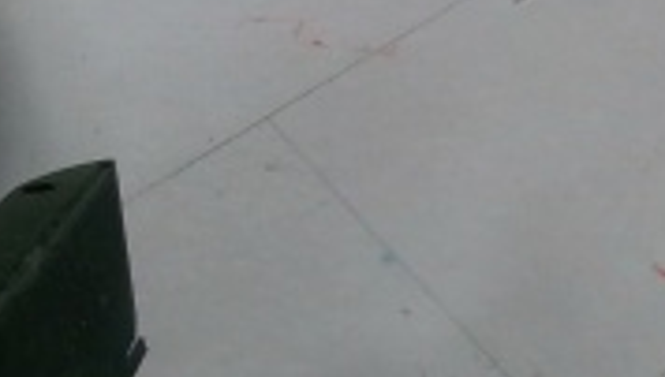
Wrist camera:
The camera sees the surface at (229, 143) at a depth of 17.5 centimetres.
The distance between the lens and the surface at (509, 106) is 17.8 centimetres.
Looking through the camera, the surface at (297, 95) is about 18.2 centimetres away.
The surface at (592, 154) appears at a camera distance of 17.0 centimetres.
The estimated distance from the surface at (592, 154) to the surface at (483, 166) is 2.3 centimetres.
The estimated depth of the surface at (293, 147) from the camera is 17.4 centimetres.
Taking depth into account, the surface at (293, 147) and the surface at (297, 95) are 1.4 centimetres apart.
